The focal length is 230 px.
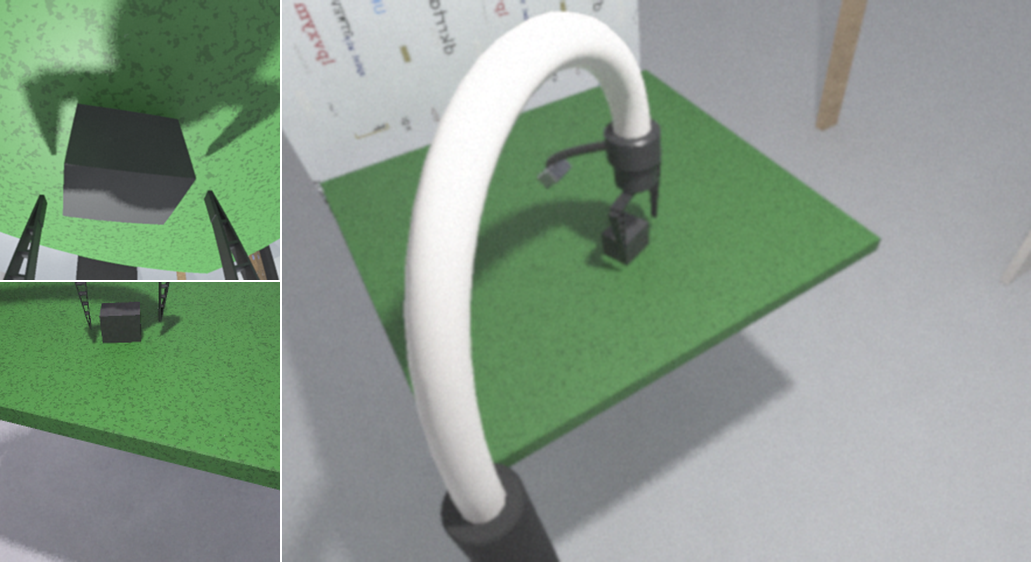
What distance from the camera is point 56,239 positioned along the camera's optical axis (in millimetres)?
245

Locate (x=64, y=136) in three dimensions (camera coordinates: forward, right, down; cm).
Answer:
(14.1, -4.8, -0.2)

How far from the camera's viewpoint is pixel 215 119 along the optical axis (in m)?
0.142

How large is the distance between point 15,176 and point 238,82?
0.173 metres

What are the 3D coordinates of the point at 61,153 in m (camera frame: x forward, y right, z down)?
(0.151, -0.053, 0.009)

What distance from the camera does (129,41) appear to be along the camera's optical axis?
0.344ft

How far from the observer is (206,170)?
0.572ft

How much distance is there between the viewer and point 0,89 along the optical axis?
0.113 m

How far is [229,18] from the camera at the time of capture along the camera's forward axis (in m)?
0.099

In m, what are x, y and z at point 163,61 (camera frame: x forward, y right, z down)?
(0.113, 0.012, -0.040)

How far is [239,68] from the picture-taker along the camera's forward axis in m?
0.118

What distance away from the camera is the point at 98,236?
0.241m

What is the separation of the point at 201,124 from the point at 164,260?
0.841 feet

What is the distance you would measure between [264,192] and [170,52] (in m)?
0.176

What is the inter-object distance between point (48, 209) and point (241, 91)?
0.608 feet

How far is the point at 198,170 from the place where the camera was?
0.173 meters
